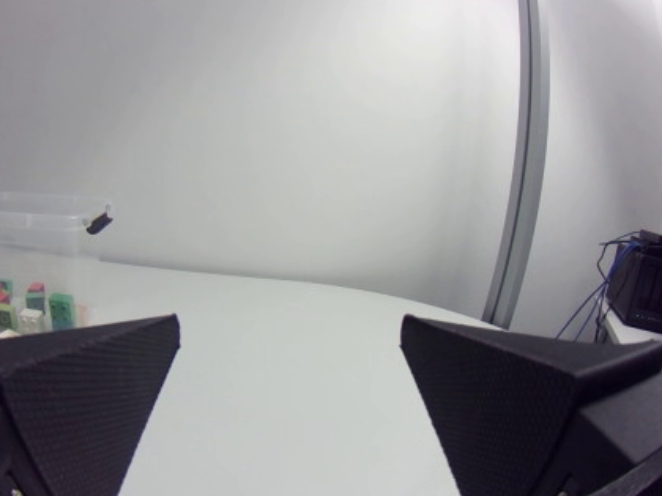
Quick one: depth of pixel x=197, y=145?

71.0 cm

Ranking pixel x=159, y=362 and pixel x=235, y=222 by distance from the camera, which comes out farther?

pixel x=235, y=222

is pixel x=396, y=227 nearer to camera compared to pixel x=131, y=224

no

